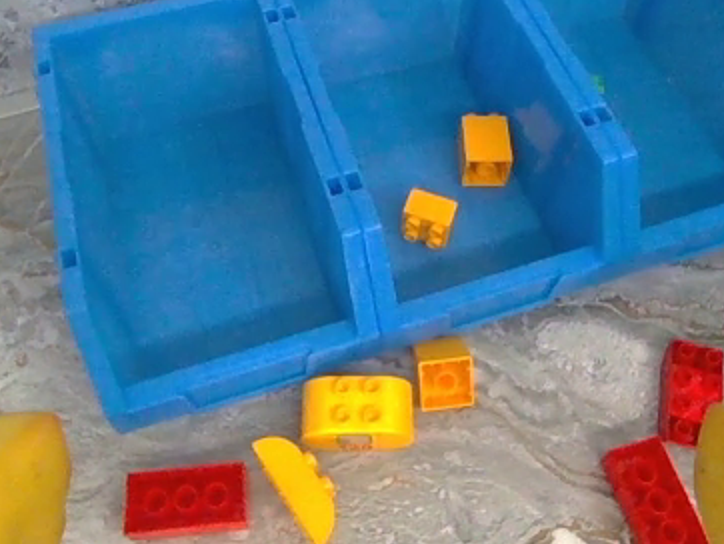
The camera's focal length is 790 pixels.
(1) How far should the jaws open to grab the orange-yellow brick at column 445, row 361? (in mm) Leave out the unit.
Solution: 32
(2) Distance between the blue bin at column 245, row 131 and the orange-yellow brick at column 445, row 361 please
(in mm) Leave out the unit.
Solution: 230
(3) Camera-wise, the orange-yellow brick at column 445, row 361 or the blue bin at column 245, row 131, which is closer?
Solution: orange-yellow brick
